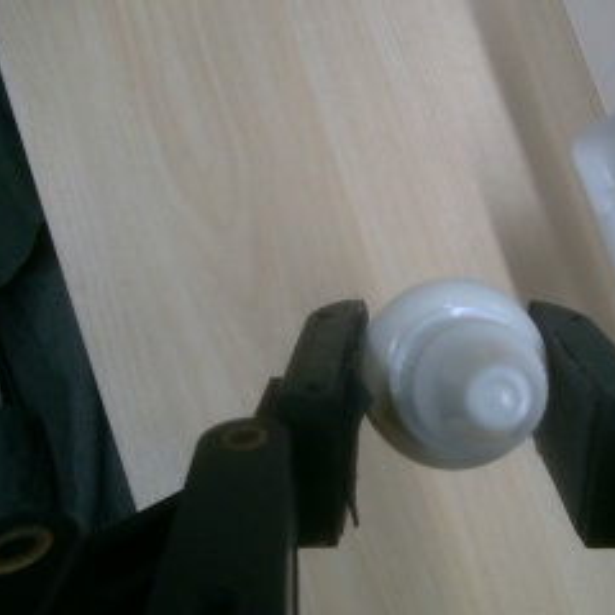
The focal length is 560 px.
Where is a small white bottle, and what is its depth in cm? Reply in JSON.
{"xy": [454, 365], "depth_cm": 8.1}
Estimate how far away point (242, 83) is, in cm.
21.1
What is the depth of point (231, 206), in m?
0.210
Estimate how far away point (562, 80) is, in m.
0.212
